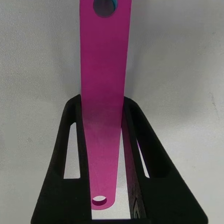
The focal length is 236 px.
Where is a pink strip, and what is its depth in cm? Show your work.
Position in the image: (104, 94)
Edges: (81, 97), (124, 97)
Span in the image = 124 - 81 = 43 px
Physical span ≈ 1.9 cm
Depth = focal length * physical span / span in the image = 236 * 1.9 / 43 = 10.4 cm
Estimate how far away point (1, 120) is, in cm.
13.5
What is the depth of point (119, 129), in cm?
11.3
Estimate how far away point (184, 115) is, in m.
0.13
